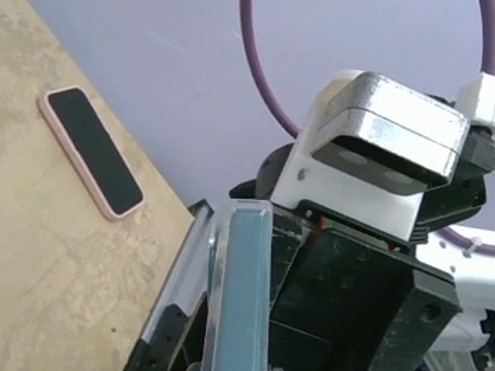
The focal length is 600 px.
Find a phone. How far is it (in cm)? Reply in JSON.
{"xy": [66, 107], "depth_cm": 64.5}
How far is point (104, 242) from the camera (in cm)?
63.7
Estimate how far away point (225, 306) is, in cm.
10.8
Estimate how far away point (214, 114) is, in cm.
75.2
